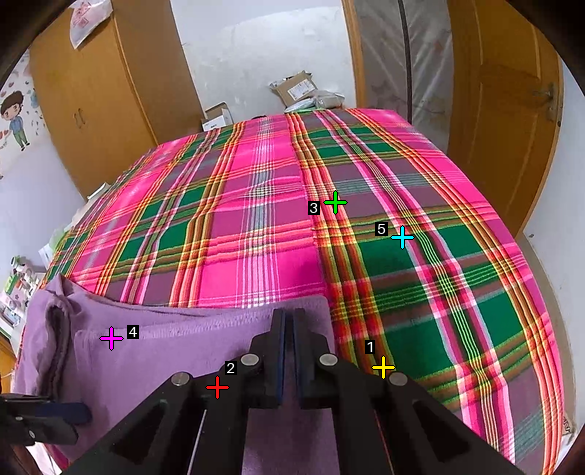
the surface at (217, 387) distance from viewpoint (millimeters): 61
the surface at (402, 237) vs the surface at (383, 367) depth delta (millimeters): 58
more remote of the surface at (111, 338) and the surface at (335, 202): surface at (335, 202)
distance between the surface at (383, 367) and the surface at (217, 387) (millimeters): 92
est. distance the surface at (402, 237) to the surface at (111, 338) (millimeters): 242
